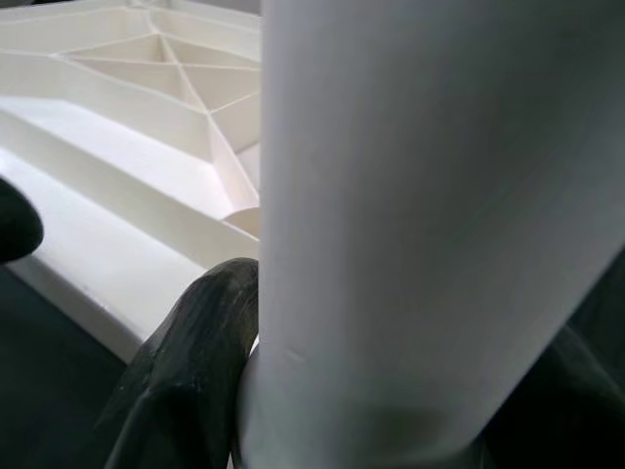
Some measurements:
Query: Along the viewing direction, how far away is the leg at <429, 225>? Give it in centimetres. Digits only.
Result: 5.0
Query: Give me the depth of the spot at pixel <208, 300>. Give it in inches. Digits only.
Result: 2.6
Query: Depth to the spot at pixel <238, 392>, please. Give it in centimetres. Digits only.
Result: 6.6
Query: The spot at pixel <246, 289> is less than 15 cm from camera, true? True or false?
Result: true
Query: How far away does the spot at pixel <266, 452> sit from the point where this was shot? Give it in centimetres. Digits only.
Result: 6.2
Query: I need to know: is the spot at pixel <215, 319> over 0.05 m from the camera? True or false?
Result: true
